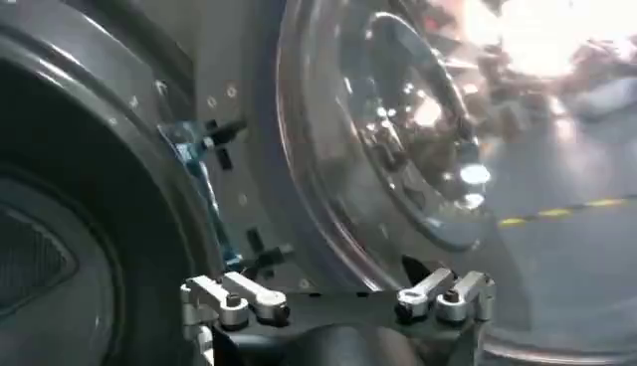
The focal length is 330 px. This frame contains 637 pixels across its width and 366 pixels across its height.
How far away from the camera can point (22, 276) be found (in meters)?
0.707

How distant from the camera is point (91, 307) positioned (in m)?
0.760

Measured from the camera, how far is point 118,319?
0.768m

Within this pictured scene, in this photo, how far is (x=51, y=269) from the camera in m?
0.731

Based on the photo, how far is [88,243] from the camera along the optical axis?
0.752 meters

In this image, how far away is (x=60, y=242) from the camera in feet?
2.405

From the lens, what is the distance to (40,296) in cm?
72.5

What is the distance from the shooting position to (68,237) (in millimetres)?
738

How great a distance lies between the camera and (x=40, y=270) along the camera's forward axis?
723mm
